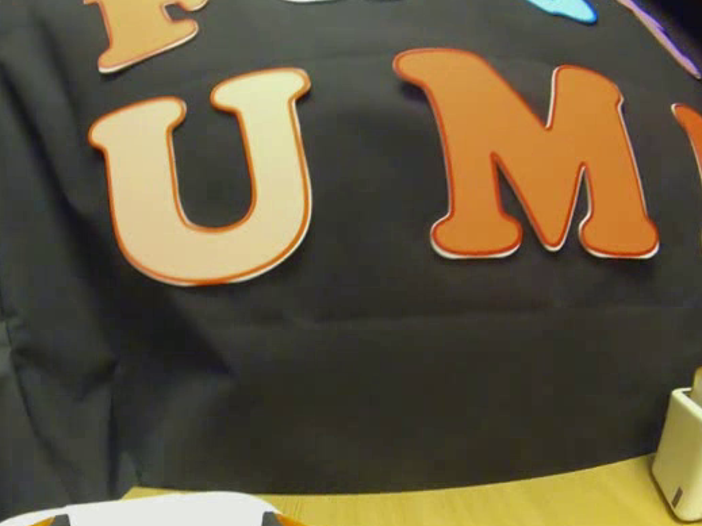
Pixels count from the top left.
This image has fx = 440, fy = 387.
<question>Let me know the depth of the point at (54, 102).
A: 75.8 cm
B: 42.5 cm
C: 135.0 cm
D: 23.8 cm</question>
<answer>B</answer>
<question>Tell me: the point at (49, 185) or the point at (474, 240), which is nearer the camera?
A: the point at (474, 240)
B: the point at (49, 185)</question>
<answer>A</answer>
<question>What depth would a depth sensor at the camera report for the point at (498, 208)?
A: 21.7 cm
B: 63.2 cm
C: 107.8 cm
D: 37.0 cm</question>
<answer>D</answer>
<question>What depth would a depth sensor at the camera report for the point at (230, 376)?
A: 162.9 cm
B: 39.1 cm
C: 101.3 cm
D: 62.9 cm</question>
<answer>B</answer>
